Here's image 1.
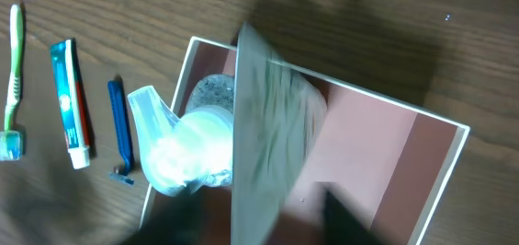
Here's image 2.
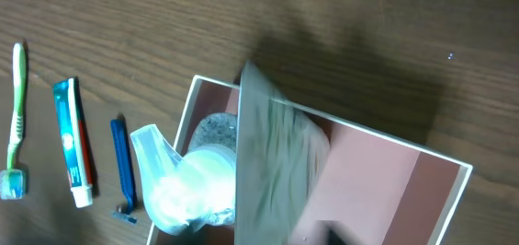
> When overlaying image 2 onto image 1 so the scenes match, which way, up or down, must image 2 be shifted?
up
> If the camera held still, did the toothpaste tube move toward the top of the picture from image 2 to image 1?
yes
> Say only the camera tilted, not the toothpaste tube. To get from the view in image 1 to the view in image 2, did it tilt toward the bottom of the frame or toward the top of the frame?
toward the top of the frame
